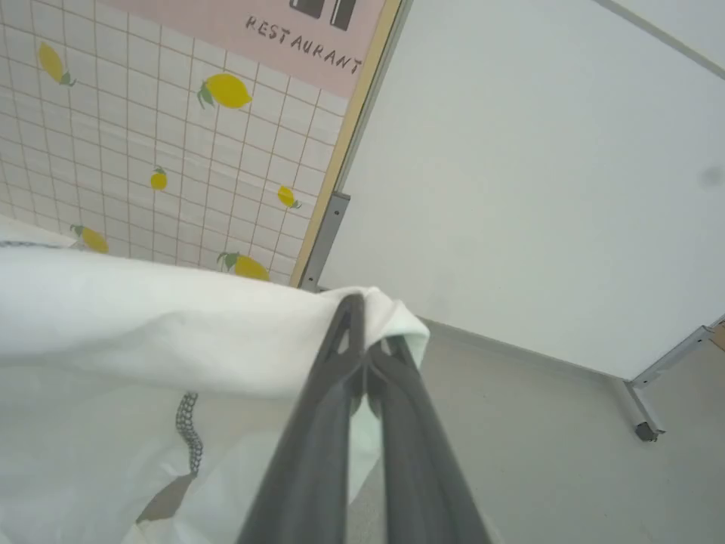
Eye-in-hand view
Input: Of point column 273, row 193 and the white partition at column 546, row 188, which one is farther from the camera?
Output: the white partition at column 546, row 188
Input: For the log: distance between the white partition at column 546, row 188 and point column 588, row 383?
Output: approximately 31.9 in
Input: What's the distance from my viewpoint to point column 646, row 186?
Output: approximately 33.3 in
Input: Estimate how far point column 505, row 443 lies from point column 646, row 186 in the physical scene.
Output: approximately 28.1 in
